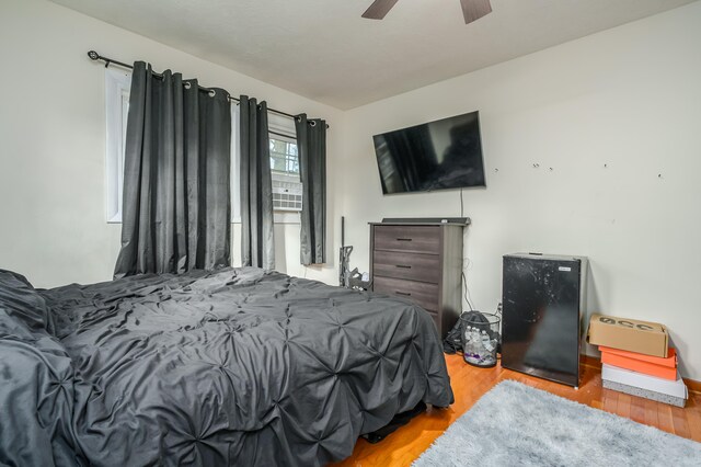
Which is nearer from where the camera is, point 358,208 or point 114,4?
point 114,4

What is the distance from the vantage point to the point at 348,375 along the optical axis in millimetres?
1354

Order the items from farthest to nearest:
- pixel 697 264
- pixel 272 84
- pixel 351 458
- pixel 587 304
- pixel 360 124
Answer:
pixel 360 124
pixel 272 84
pixel 587 304
pixel 697 264
pixel 351 458

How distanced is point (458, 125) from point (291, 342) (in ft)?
8.44

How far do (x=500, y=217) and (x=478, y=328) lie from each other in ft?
3.25

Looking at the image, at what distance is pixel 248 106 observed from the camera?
120 inches

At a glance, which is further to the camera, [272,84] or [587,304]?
[272,84]

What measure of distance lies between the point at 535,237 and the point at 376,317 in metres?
1.86

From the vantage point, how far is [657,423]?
5.81 ft

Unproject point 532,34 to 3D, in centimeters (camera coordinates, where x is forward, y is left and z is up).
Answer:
(244, -136, 148)

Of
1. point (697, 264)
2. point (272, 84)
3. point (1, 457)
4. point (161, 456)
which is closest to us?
point (1, 457)

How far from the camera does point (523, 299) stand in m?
2.38

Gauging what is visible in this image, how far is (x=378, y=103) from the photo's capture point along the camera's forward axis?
382cm

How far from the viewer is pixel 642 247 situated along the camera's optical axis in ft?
7.40

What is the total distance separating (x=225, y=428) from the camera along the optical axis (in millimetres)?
939

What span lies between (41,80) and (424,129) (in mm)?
2951

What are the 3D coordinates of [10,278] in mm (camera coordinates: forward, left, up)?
(1498, 1559, -208)

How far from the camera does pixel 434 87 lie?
3.33m

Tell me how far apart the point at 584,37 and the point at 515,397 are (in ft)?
8.65

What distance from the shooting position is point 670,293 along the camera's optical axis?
85.0 inches

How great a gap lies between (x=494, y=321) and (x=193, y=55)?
11.4 ft

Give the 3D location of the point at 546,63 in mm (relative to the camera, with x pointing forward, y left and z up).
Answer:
(2648, -1584, 1380)
